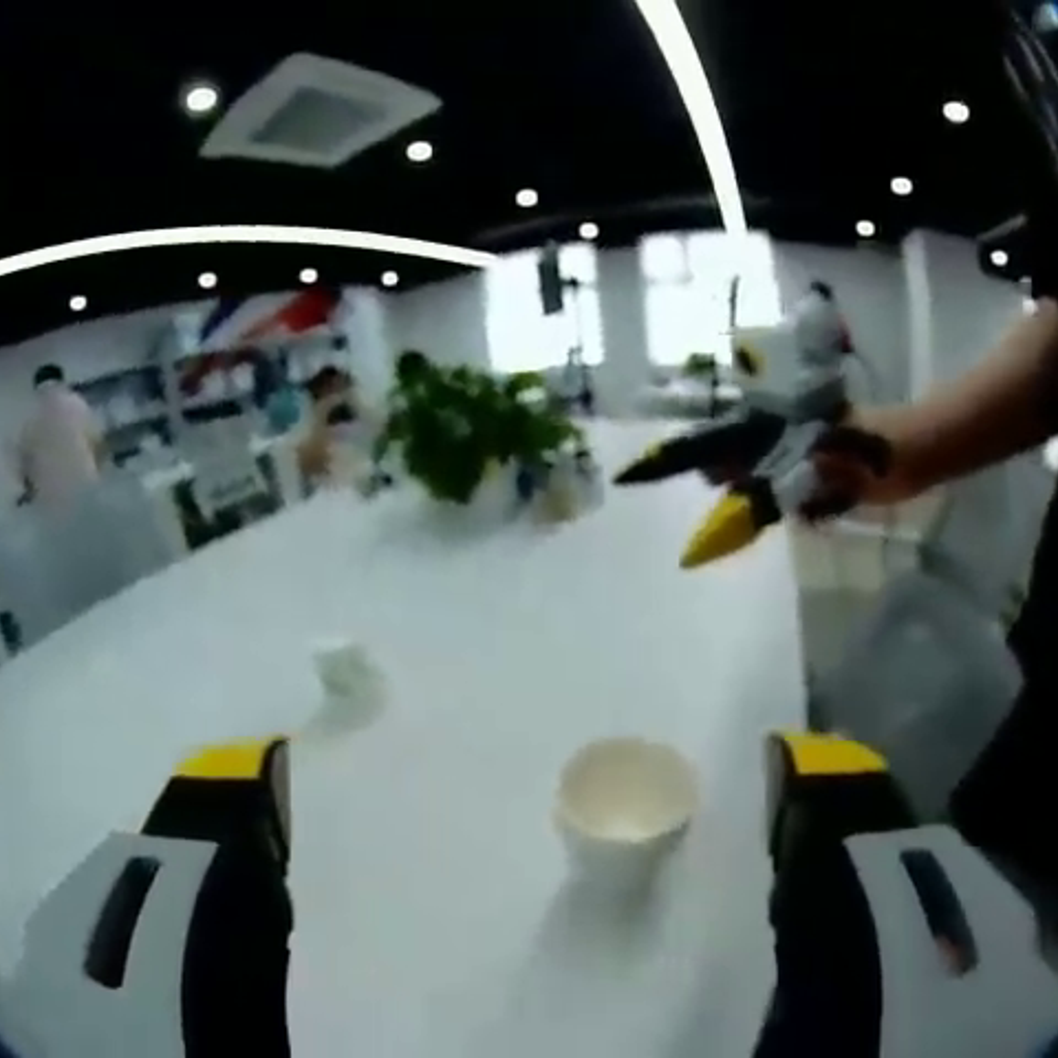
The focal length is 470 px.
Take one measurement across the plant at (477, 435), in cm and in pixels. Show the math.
True size ≈ 32.4 cm
Edges: (389, 419), (560, 450)
Apparent size = √((560 - 389)² + (450 - 419)²) = 174 px
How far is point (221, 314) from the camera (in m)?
4.147
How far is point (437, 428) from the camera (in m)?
0.776
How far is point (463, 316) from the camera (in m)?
5.668
